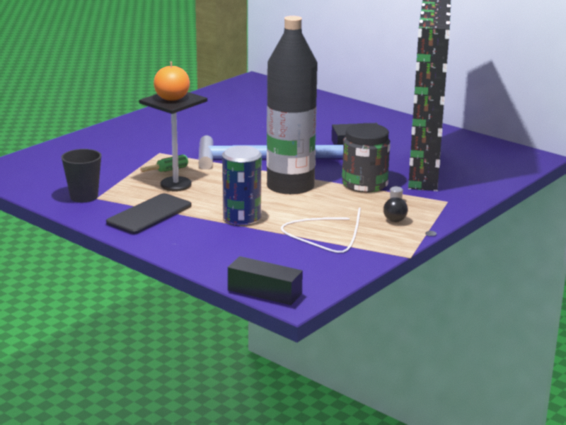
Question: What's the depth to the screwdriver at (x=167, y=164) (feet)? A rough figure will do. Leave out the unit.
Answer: 7

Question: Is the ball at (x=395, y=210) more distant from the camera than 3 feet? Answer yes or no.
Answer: yes

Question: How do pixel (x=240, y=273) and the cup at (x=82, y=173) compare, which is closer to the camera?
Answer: pixel (x=240, y=273)

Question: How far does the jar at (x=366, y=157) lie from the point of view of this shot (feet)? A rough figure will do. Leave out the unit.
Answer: 6

